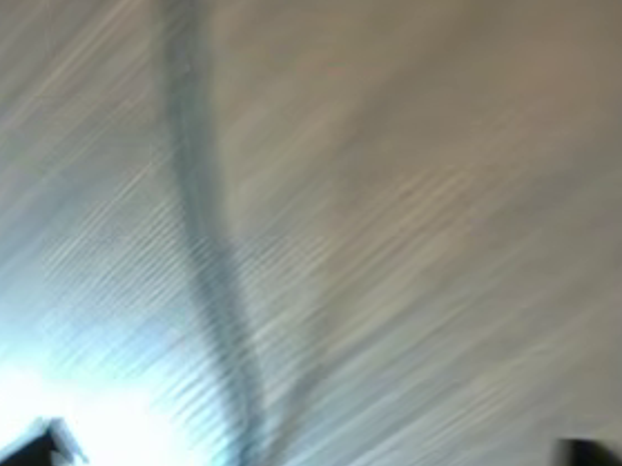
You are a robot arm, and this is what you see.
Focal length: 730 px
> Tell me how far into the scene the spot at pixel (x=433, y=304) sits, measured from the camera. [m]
0.23 meters.
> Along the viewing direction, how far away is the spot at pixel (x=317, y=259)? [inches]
9 inches.
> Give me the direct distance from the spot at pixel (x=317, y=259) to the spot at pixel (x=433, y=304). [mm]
39 millimeters.
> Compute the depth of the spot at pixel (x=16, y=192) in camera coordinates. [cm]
26 centimeters.
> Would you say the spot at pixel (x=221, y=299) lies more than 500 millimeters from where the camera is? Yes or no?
No.
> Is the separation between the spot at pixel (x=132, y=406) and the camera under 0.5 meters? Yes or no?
Yes.
